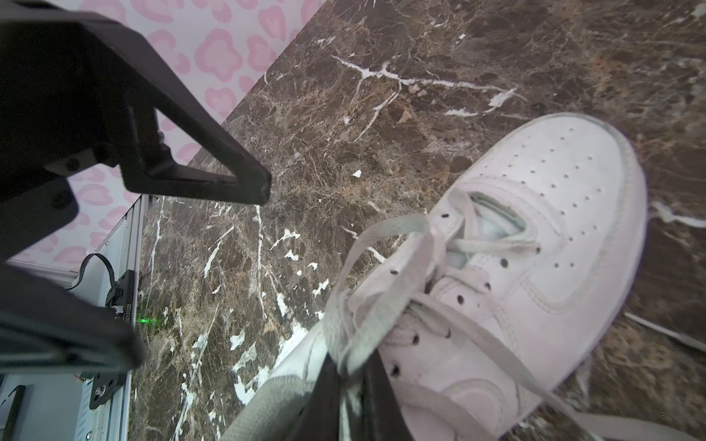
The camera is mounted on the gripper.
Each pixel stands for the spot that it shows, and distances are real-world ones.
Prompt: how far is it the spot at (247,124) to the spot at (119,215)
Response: It comes to 0.450 m.

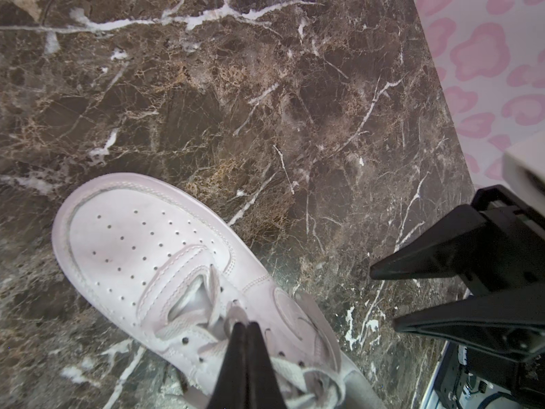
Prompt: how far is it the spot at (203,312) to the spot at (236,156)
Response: It comes to 0.140 m.

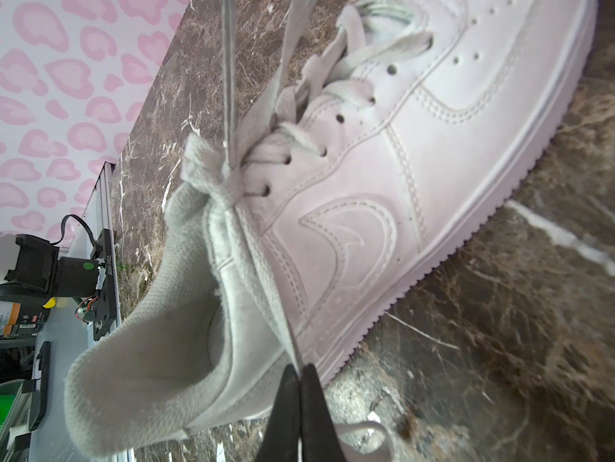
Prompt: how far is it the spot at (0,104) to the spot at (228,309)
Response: It comes to 0.740 m.

